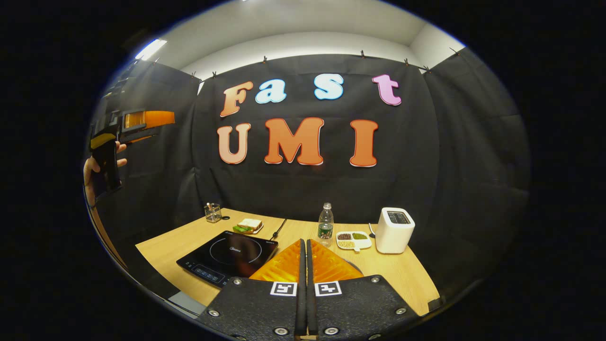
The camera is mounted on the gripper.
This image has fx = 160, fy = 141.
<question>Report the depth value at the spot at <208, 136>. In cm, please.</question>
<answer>roughly 94.7cm</answer>
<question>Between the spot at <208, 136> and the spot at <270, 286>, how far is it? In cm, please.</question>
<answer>roughly 119.2cm</answer>
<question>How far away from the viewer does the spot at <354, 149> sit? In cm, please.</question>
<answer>roughly 82.1cm</answer>
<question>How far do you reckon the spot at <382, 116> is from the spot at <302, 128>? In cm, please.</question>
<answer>roughly 50.4cm</answer>
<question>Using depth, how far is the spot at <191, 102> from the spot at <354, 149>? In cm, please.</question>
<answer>roughly 122.6cm</answer>
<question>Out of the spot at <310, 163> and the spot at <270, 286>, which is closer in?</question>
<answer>the spot at <270, 286></answer>
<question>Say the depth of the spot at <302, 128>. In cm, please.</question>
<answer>roughly 84.8cm</answer>
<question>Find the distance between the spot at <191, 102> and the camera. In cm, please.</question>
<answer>roughly 78.1cm</answer>
